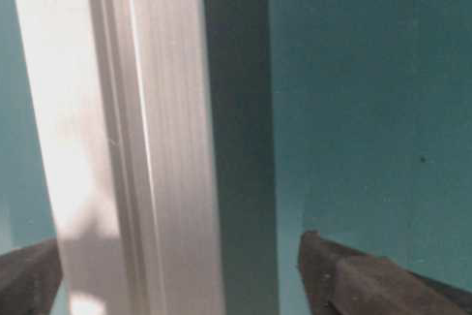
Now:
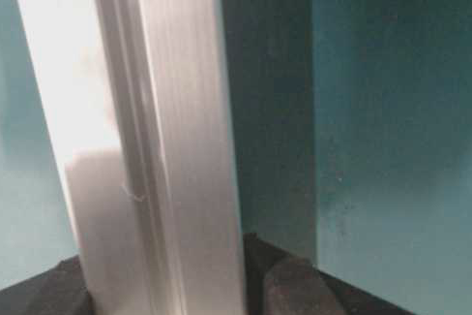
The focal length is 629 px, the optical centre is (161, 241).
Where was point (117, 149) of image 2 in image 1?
moved
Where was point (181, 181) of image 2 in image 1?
moved
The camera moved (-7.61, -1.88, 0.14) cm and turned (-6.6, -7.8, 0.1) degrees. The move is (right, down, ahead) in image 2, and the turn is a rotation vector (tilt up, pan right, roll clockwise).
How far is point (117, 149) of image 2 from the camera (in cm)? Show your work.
Match in image 1: it moved, so can't triangulate
Depth by eye ≈ 10.3 cm
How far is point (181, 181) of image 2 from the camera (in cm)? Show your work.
Match in image 1: it moved, so can't triangulate
Depth by eye ≈ 10.5 cm
